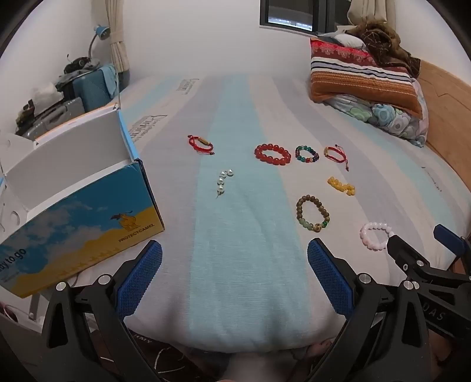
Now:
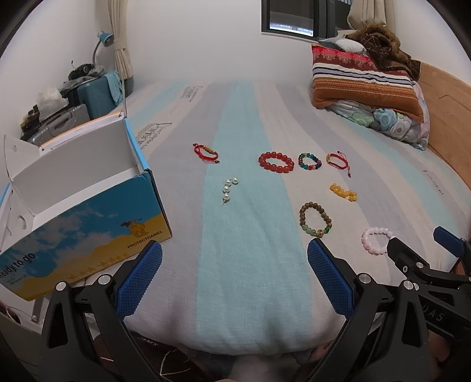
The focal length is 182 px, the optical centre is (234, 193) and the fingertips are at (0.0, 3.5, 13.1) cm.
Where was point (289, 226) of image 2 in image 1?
[285, 219]
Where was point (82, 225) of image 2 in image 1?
[71, 219]
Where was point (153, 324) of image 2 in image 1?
[147, 322]
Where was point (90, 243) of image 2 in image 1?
[80, 238]
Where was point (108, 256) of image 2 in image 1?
[99, 251]
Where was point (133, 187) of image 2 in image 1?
[123, 178]
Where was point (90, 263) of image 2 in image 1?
[81, 258]
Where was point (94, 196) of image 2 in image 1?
[82, 188]
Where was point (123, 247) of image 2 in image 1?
[114, 241]
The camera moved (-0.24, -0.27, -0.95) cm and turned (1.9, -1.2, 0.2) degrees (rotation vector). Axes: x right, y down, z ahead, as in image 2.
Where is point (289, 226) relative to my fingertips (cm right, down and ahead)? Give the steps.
In image 1: (285, 219)
Lens distortion: small
With the camera's turn undone = (285, 219) rotated by (-1.9, 1.2, -0.2) degrees = (290, 225)
Parallax in x = 290 - 289 = 1 px, too small to triangulate
Depth by eye ≈ 26.4 cm
Right of the camera ≈ 8.4 cm
Down from the camera ≈ 5.0 cm
Offset = (right, down, depth) - fingertips = (8.4, 5.0, 26.4) - (0.0, 3.5, 13.1) = (8.4, 1.5, 13.3) cm
If I closed now, would that point be between the fingertips? no
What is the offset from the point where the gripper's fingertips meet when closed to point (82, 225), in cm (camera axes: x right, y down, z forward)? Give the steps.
In image 1: (71, 219)
Lens distortion: too large to triangulate
Depth by eye ≈ 14.1 cm
Right of the camera ≈ -16.2 cm
Down from the camera ≈ 3.5 cm
Offset = (right, down, depth) - fingertips = (-16.2, 3.5, 14.1) - (0.0, 3.5, 13.1) = (-16.2, 0.0, 1.0) cm
If I closed now, would that point be between the fingertips? no
